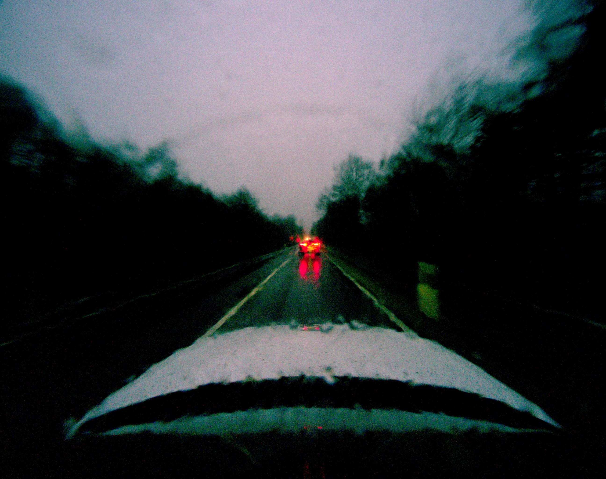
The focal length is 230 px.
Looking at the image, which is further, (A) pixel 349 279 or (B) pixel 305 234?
(B) pixel 305 234

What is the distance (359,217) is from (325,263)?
25.4 metres

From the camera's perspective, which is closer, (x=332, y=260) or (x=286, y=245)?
(x=332, y=260)

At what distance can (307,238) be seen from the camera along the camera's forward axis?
2036cm

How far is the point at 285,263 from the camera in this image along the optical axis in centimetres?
1514

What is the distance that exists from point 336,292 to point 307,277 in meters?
13.5

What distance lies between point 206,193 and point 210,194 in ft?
1.82

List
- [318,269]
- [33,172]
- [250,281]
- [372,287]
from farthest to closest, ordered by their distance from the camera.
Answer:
[318,269] → [33,172] → [250,281] → [372,287]

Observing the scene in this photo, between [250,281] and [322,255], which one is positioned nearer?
[250,281]

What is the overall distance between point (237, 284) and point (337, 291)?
3584 mm

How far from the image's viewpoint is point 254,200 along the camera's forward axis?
4266 centimetres

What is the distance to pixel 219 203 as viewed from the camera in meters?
33.9

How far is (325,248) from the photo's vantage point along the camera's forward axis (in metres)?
20.2

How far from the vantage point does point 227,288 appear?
7.24m

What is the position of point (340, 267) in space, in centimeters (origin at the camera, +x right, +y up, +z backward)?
(179, -157, -1240)

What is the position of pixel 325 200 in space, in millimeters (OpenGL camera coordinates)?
(3367, 6761, -41518)

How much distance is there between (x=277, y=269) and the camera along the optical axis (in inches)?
465

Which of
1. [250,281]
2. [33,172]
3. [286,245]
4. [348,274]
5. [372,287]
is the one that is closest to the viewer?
[372,287]

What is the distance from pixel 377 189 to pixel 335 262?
14.6m

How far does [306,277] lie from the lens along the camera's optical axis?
1997 cm

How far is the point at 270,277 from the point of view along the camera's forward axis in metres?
9.24

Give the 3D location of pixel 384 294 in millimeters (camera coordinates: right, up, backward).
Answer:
(2155, -1553, -6315)

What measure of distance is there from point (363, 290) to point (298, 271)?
44.5ft
